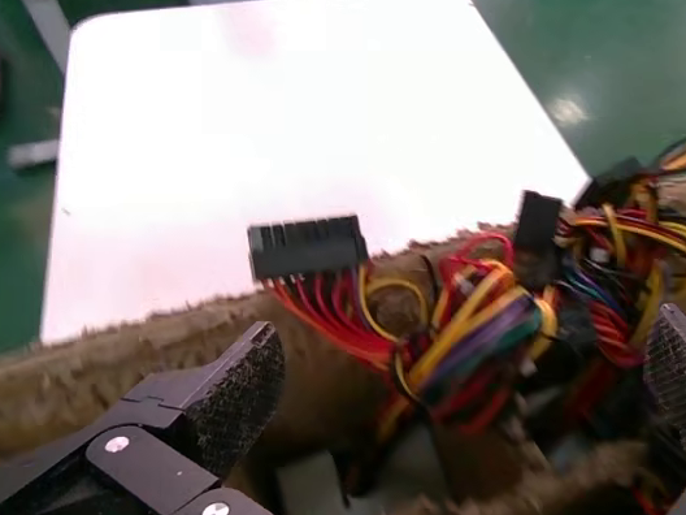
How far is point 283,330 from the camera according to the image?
22.5 centimetres

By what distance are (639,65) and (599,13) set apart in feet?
1.12

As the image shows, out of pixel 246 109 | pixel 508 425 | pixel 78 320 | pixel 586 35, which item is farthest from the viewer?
pixel 586 35

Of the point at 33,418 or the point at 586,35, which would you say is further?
the point at 586,35

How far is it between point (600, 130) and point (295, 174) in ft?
4.42

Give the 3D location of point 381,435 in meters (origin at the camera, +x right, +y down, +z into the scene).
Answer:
(0.018, 0.083, 0.260)

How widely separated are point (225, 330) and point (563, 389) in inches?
5.96

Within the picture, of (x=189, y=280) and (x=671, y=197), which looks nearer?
(x=671, y=197)

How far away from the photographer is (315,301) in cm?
21.3

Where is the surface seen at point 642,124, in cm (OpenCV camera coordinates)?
(93.9, -42.2, 168.2)

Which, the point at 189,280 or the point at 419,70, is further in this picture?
the point at 419,70

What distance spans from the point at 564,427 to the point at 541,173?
0.44m

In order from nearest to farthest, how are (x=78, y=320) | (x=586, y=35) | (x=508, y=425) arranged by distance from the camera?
(x=508, y=425) → (x=78, y=320) → (x=586, y=35)

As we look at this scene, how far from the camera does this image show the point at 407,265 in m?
0.23

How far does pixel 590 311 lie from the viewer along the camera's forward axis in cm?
20.6

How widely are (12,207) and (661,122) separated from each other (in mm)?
1853

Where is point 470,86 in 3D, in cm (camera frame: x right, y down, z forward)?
(17.0, -22.5, 74.1)

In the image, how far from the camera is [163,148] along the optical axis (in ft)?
2.30

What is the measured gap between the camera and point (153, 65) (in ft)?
2.65

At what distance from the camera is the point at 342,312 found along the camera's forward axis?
0.21 m

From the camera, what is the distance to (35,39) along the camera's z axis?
79.52 inches

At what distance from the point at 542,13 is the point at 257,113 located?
1762 millimetres

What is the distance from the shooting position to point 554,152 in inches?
25.73
